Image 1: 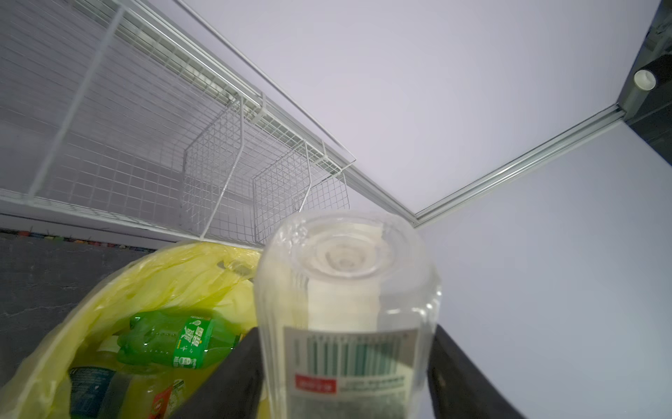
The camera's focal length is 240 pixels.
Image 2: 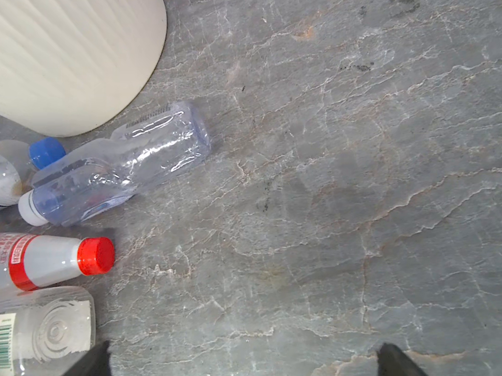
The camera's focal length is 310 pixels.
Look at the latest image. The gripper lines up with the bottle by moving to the left.
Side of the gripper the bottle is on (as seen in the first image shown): left
